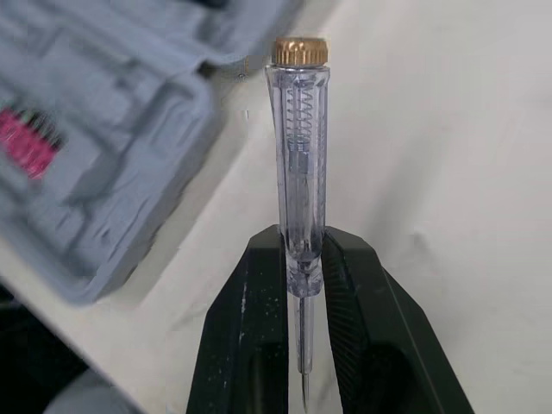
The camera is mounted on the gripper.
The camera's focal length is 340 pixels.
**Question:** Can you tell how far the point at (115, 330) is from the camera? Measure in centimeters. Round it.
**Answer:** 17

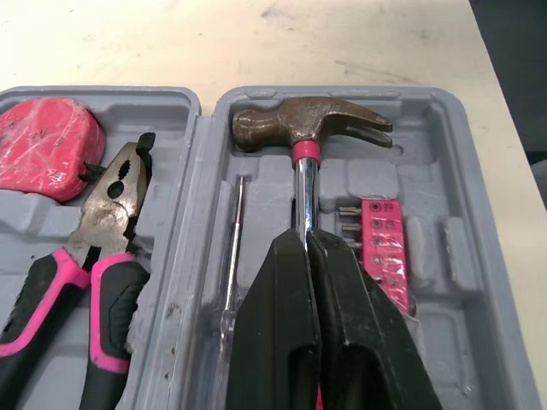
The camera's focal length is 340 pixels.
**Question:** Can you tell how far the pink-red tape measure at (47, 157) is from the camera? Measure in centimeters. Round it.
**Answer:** 16

